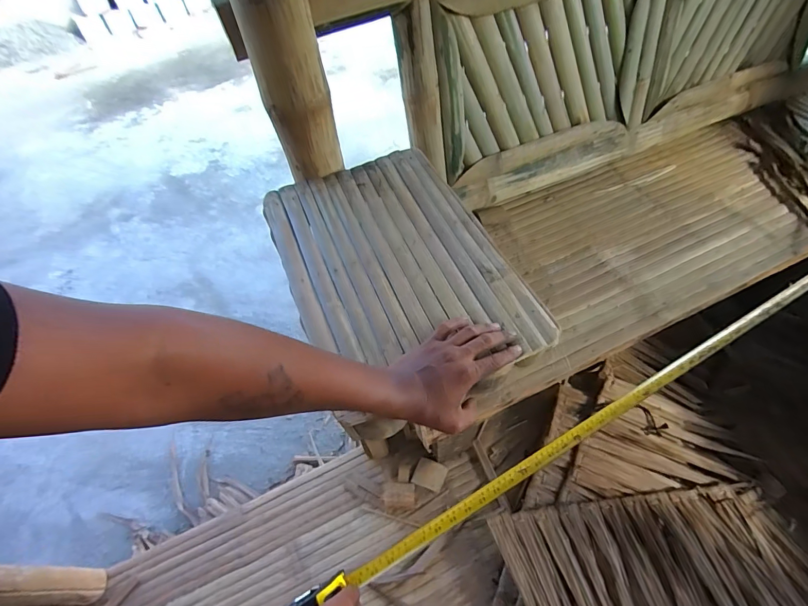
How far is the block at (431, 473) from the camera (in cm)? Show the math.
Edges: (415, 468), (445, 481)
Actual size ≈ 8.9 cm
Size in the image = sqrt((445 - 415)^2 + (481 - 468)^2) = 33 px
Focal length ≈ 400 px
Distance from the camera = focal length * actual size / size in the image = 400 * 8.9 / 33 = 107.9 cm
